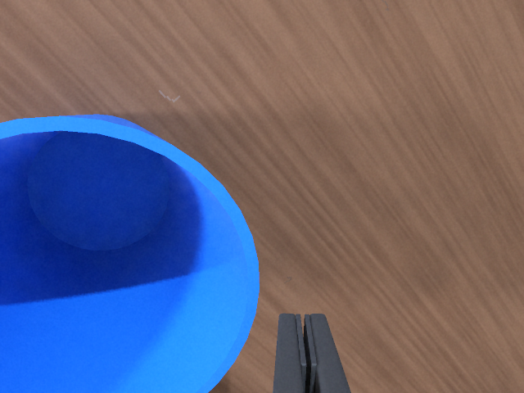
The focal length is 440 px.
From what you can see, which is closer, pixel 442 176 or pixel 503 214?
pixel 442 176

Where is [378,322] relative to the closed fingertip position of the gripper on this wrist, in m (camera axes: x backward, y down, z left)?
(-0.147, 0.036, -0.059)

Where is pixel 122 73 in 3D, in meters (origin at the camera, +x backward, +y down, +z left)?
(-0.177, -0.050, 0.056)

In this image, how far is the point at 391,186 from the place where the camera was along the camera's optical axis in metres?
0.23

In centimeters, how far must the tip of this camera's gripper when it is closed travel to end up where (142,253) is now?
10.0

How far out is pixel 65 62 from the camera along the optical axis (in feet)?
0.56

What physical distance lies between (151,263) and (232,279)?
0.214 ft

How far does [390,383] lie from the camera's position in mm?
276

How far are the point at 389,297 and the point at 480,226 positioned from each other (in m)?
0.07

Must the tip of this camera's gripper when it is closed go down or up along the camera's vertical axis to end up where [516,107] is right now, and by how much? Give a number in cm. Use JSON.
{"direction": "up", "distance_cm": 8.6}

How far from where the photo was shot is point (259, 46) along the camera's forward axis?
0.19 metres

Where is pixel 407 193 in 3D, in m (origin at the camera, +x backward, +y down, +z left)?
(-0.234, -0.002, -0.078)

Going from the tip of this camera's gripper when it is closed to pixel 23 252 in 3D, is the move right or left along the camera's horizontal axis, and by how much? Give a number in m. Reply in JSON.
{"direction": "left", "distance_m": 0.098}

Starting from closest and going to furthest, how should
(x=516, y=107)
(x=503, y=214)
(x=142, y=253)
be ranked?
(x=142, y=253)
(x=516, y=107)
(x=503, y=214)

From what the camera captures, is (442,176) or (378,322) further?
(378,322)

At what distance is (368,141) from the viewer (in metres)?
0.22

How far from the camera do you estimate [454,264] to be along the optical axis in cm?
25.9

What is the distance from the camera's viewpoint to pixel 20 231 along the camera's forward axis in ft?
0.55

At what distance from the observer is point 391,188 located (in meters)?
0.23

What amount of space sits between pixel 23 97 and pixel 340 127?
0.447 feet

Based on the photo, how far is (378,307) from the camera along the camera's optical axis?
9.98 inches

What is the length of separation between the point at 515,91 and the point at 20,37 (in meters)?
0.23

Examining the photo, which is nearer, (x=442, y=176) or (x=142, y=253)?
(x=142, y=253)

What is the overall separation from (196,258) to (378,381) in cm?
17.9

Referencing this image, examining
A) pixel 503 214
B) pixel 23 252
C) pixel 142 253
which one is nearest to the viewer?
pixel 23 252

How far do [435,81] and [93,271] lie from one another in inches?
7.15

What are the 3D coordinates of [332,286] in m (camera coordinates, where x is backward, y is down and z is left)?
(-0.240, 0.049, -0.039)
